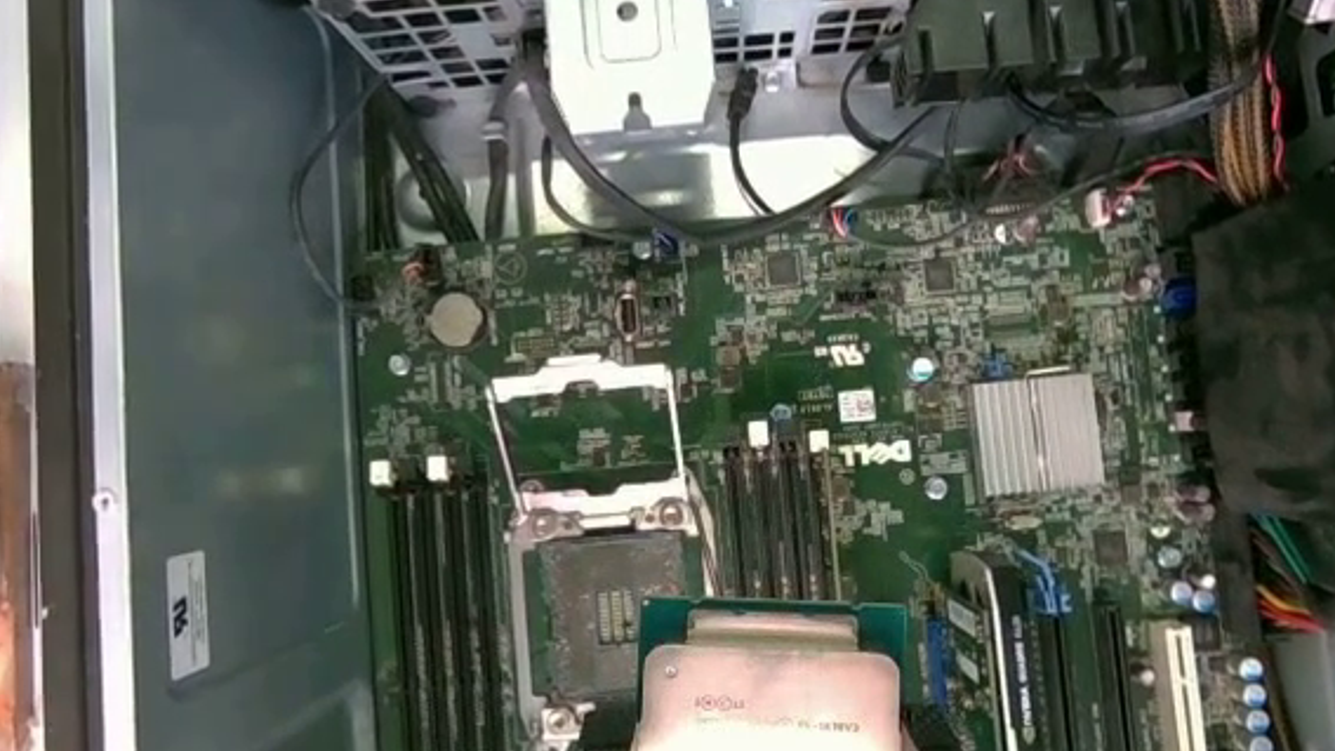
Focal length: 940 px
**How much jaw opening does the silver heatsink seen at (1037, 424) require?
1: 44 mm
2: 21 mm**
1

